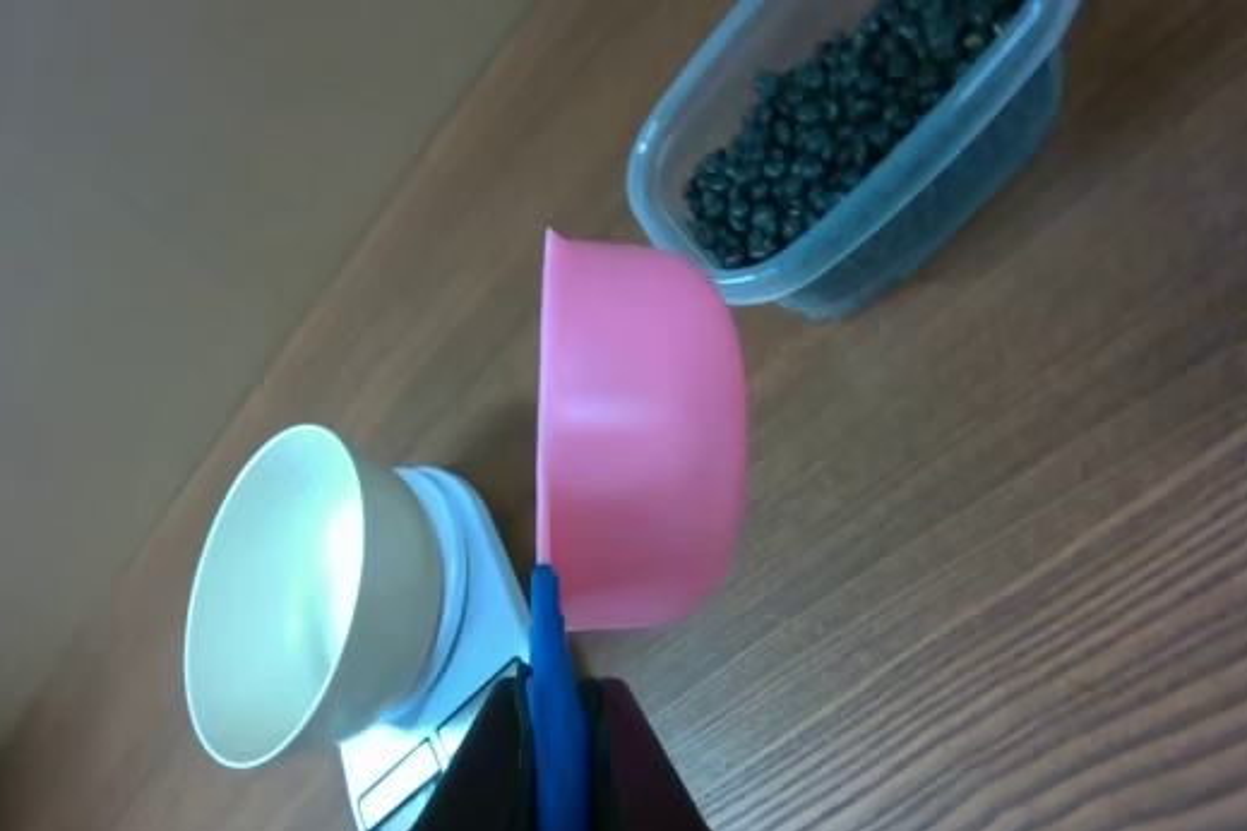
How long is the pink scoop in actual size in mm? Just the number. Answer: 66
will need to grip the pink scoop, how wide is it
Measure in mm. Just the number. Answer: 33
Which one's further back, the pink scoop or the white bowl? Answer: white bowl
